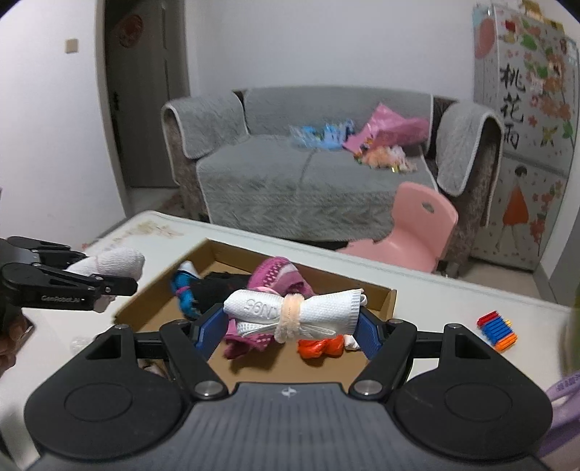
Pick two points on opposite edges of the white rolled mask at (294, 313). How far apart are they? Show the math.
Actual span ≈ 2.3 cm
Edges: (294, 294), (295, 340)
Span in the image = √((295 - 294)² + (340 - 294)²) = 46 px
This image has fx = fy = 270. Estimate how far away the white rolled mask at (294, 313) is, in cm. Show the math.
Depth = focal length · actual span / span in the image = 270 · 2.3 / 46 = 13.5 cm
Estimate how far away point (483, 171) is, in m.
0.773
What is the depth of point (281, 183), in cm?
114.9
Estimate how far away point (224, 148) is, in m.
1.473
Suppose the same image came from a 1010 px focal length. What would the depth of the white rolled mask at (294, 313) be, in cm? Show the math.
Depth = focal length · actual span / span in the image = 1010 · 2.3 / 46 = 50.5 cm
